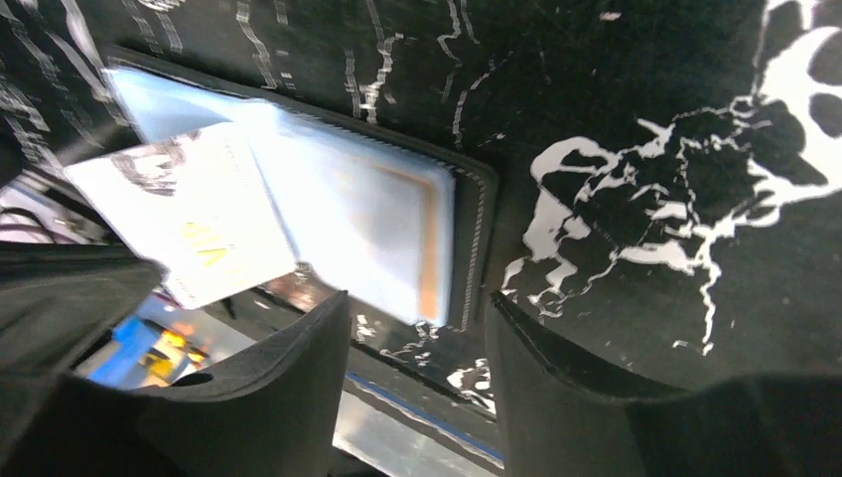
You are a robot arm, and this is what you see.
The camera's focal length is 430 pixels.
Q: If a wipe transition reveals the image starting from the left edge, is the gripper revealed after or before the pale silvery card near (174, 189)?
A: after
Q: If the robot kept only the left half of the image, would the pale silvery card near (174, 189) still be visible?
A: yes
